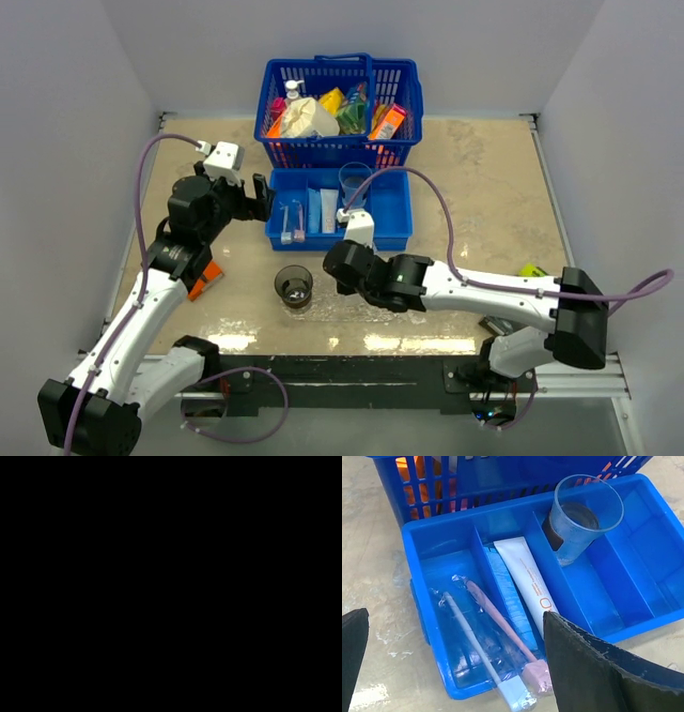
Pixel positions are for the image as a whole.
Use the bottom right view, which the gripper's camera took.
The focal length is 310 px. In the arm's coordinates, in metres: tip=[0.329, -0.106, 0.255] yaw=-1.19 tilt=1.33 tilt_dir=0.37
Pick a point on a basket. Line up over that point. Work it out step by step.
Basket: pixel (474, 470)
Where the gripper would land: (448, 672)
Gap right in the picture ~ 0.020 m
Gap up in the picture ~ 0.191 m
Picture right, in the arm's axes = (cos(yaw), sin(yaw)) = (cos(-1.19), sin(-1.19)) = (0.372, -0.928)
Picture up, in the arm's axes = (-sin(yaw), cos(yaw)) = (0.928, 0.372)
Move = gap right * picture right + gap up * picture up = 0.020 * (0.372, -0.928) + 0.191 * (0.928, 0.372) = (0.185, 0.052) m
Goal = tip + move = (0.329, -0.106) + (0.185, 0.052) = (0.514, -0.054) m
Length of the move = sqrt(0.185**2 + 0.052**2) = 0.192 m
Lined up to begin with (within 0.02 m)? 0.192 >= 0.02, so no
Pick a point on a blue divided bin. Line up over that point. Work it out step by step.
Blue divided bin: pixel (474, 526)
Where the gripper would land: (448, 672)
Gap right in the picture ~ 0.026 m
Gap up in the picture ~ 0.179 m
Picture right, in the arm's axes = (cos(yaw), sin(yaw)) = (cos(-1.19), sin(-1.19)) = (0.372, -0.928)
Picture up, in the arm's axes = (-sin(yaw), cos(yaw)) = (0.928, 0.372)
Move = gap right * picture right + gap up * picture up = 0.026 * (0.372, -0.928) + 0.179 * (0.928, 0.372) = (0.176, 0.042) m
Goal = tip + move = (0.329, -0.106) + (0.176, 0.042) = (0.505, -0.064) m
Length of the move = sqrt(0.176**2 + 0.042**2) = 0.181 m
Lined up to begin with (within 0.02 m)? 0.181 >= 0.02, so no
